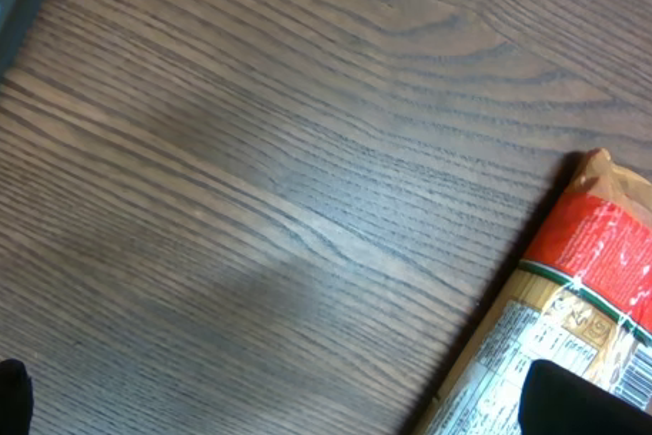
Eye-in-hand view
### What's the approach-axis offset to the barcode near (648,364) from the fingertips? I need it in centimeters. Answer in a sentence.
The fingertips would draw level with the barcode near (648,364) after a forward move of 8.8cm.

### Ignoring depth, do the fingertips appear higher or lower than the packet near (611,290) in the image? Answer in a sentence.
The fingertips are lower in the image.

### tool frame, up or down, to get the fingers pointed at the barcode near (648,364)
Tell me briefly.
It's down in the gripper's frame.

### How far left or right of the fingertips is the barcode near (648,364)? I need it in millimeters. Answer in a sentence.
Measured sideways from the fingers, the position of the barcode near (648,364) is 173mm right.

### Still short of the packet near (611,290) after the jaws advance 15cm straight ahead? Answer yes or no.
No.

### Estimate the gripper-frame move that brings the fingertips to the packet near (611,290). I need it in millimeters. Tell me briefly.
It's 153mm right, 45mm down and 99mm forward in the gripper's frame.

